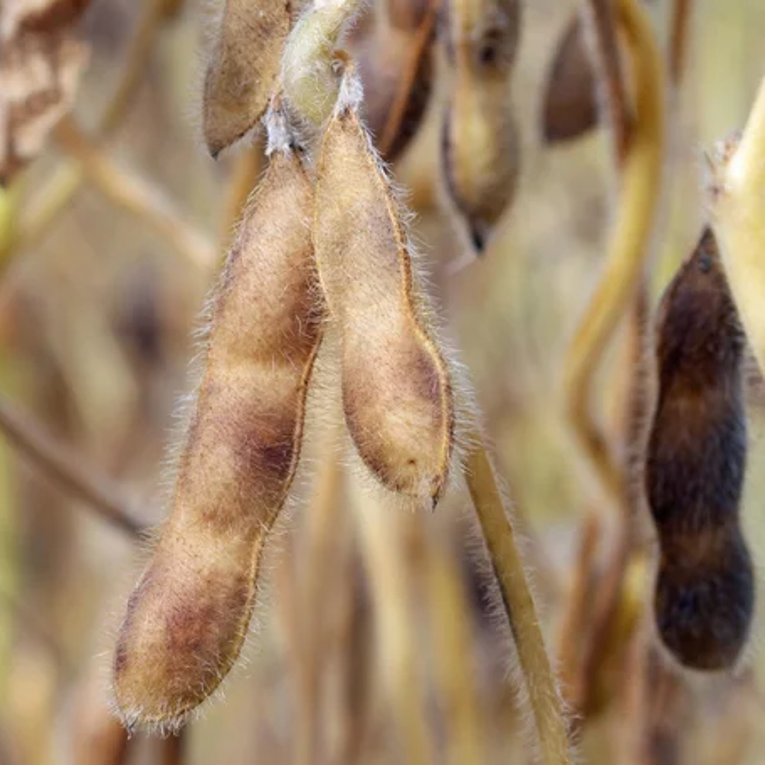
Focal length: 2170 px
longest extent of the fuzzy seed pod at column 229, row 458	5.0 cm
the fuzzy seed pod at column 229, row 458 span across	0.9 cm
